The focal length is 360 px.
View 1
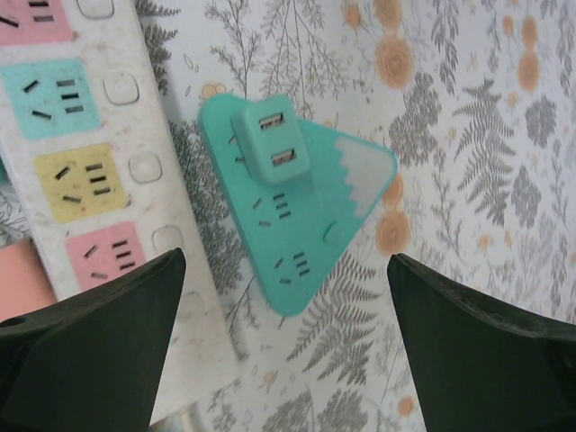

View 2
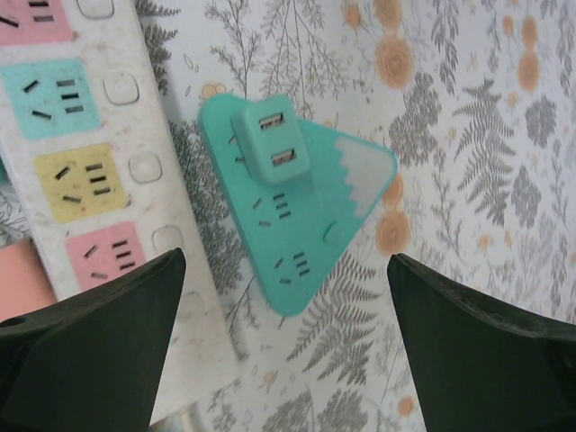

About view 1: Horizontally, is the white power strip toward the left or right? Left
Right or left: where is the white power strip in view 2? Left
